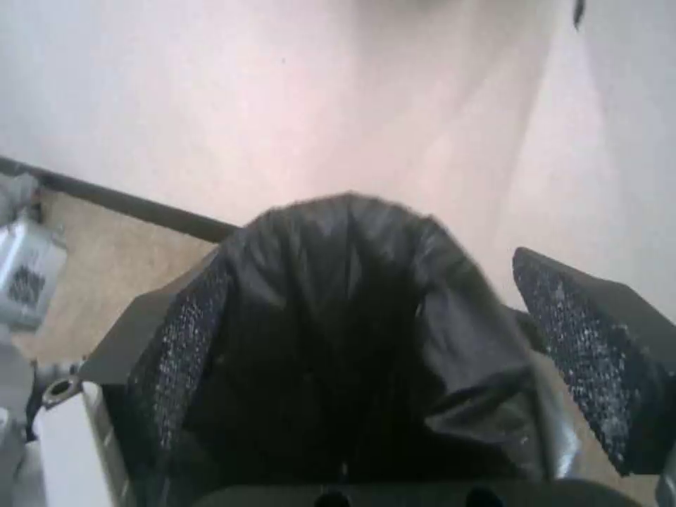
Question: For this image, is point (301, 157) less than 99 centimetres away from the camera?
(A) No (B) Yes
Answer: (B) Yes

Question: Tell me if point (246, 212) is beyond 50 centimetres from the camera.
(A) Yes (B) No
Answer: (A) Yes

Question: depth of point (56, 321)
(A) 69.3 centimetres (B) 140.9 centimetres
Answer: (A) 69.3 centimetres

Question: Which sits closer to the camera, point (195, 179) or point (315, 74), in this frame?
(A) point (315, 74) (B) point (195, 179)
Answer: (A) point (315, 74)

